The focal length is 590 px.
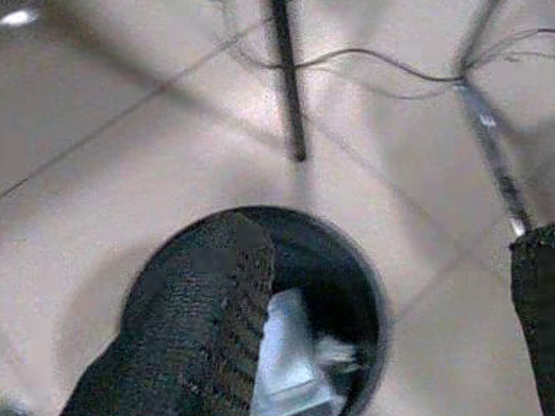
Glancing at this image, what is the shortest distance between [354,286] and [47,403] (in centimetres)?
42.9

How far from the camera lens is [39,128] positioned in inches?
37.75

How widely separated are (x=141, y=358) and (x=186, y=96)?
91.7 centimetres

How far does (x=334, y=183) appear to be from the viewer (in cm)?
86.7

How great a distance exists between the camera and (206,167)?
0.893 m

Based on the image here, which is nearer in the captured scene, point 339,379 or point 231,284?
point 231,284

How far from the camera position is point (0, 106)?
0.984 meters

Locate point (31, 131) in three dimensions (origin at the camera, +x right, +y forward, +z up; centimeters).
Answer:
(-37.5, 95.9, 11.9)

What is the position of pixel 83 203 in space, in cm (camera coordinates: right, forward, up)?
(-27.8, 89.6, 0.7)

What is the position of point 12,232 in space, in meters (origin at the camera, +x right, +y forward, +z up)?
(-0.374, 0.894, -0.034)

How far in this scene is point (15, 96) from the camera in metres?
0.991

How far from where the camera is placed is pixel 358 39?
973 millimetres

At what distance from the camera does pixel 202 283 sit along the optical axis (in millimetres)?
76

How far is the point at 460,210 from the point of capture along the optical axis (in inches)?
32.60

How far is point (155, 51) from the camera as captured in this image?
3.278 feet

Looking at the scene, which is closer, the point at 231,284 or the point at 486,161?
the point at 231,284

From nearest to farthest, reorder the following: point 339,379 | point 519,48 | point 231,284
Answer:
point 231,284 < point 339,379 < point 519,48

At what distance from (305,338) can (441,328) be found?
185 millimetres

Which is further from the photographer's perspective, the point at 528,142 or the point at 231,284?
the point at 528,142

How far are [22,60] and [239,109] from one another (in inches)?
14.95

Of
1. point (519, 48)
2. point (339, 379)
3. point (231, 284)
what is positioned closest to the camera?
point (231, 284)

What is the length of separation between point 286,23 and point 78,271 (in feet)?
1.466

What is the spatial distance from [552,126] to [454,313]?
346mm
